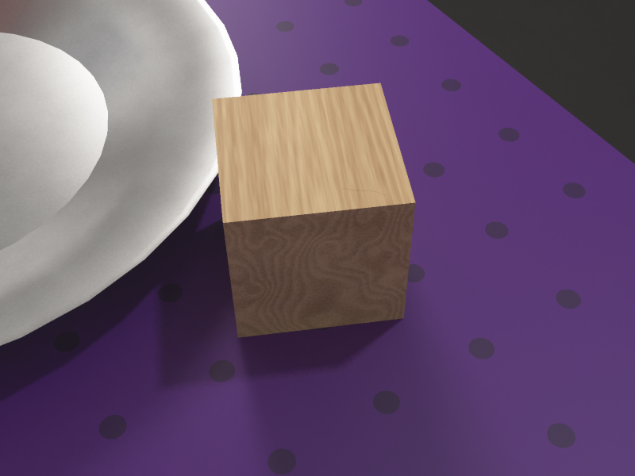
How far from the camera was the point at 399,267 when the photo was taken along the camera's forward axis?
26.8 cm

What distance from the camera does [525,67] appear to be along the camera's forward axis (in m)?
1.524

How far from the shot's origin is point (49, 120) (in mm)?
348

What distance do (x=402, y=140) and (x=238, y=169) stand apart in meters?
0.105

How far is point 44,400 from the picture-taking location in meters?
0.268

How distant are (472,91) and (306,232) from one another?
143 mm

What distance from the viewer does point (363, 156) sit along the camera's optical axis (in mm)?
260

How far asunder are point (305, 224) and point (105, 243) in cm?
7.7

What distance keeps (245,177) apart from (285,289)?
0.121 feet

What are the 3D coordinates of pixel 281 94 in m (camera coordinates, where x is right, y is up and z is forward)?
(-0.011, 0.045, 0.280)

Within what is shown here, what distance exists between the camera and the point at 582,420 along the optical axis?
262mm

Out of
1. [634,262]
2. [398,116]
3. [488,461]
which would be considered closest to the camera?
[488,461]

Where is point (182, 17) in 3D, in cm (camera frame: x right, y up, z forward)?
(-5.5, 9.1, 36.8)

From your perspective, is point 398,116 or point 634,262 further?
point 398,116

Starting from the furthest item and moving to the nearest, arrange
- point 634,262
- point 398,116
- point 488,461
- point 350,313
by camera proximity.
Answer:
point 398,116
point 634,262
point 350,313
point 488,461

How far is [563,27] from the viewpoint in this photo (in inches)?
63.04

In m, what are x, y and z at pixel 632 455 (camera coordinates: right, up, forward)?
(0.089, -0.062, 0.254)

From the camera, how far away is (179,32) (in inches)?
14.33

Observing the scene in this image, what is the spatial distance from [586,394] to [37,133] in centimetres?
22.0

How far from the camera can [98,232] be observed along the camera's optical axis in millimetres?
296

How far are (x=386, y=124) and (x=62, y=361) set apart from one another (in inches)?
4.87
